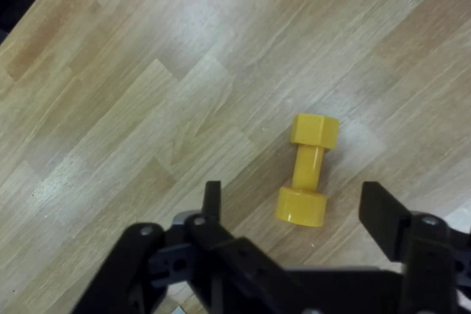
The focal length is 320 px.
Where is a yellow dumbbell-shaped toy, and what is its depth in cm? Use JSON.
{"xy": [301, 203], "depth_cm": 19.1}
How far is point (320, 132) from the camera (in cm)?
18.9
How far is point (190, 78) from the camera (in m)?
0.23
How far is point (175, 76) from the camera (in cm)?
23.8
